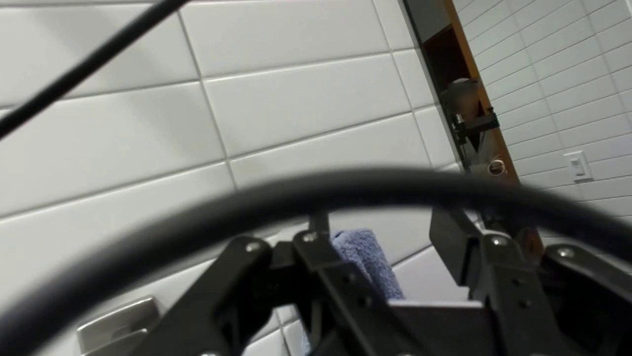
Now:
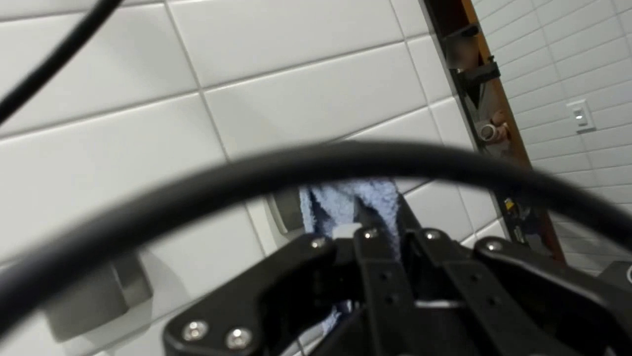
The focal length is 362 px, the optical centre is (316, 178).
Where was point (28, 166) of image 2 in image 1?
[66, 232]
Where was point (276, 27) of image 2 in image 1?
[297, 100]
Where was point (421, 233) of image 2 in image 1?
on the gripper
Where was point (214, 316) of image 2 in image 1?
on the gripper
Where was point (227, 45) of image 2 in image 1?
[252, 117]
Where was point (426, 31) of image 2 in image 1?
[433, 102]
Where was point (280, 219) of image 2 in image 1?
hidden
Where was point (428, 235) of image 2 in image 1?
on the gripper
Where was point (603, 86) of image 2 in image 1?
[598, 139]
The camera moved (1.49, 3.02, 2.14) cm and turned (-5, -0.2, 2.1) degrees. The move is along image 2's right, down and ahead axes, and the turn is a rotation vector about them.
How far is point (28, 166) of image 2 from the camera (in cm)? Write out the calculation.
Match in image 1: (66, 232)
Lens distortion: small
Without the rotation = (66, 232) rotated by (5, 0.2, -2.1) degrees = (72, 209)
Parallax in x = 72 - 28 = 44 px
Pixels from centre = 72 - 316 = -244 px
Depth = (focal length * move right - pixels from centre * move ahead) / parallax = (362 * 1.49 - (-244) * 2.14) / 44 = (539.38 - (-522.16)) / 44 = 1061.54 / 44 = 24.1 cm
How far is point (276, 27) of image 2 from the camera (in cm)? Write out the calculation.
Match in image 1: (297, 100)
Lens distortion: small
Without the rotation = (297, 100) rotated by (5, 0.2, -2.1) degrees = (294, 67)
Parallax in y = 67 - 27 = 40 px
Pixels from centre = 67 - 178 = -111 px
Depth = (focal length * move down - pixels from centre * move ahead) / parallax = (362 * 3.02 - (-111) * 2.14) / 40 = (1093.24 - (-237.54)) / 40 = 1330.78 / 40 = 33.3 cm
